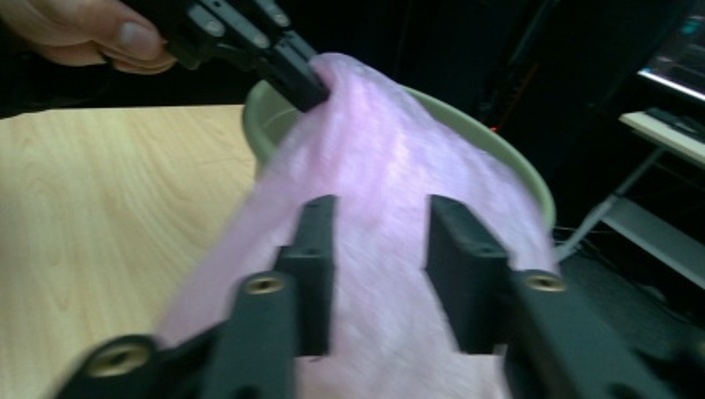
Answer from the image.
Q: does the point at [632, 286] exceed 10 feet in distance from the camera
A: No
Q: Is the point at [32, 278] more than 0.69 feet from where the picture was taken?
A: Yes
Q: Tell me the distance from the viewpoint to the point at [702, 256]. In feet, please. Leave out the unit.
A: 4.9
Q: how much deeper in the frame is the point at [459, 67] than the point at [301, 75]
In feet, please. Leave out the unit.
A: 4.2
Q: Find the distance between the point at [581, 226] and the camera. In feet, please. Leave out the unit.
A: 5.7
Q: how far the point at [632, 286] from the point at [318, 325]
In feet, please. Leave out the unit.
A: 7.3
